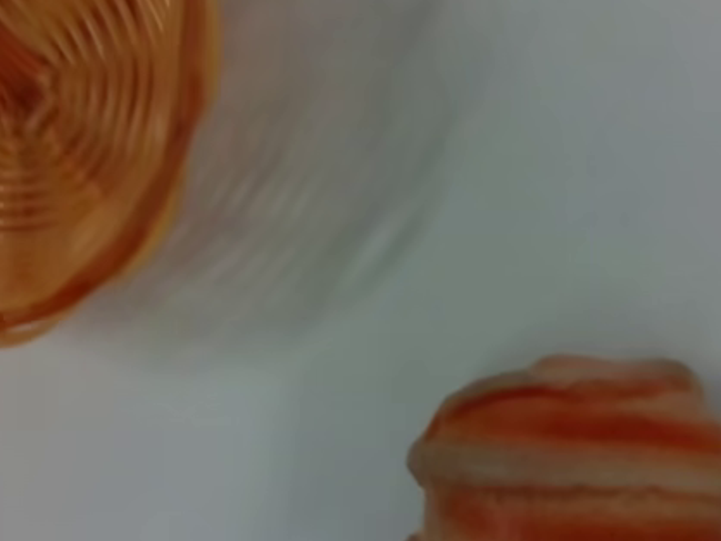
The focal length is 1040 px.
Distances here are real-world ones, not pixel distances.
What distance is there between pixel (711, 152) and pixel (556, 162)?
Around 0.030 meters
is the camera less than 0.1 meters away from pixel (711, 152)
No
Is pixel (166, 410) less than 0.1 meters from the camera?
No
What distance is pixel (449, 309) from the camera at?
Around 0.217 meters
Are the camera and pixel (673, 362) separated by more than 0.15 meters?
Yes
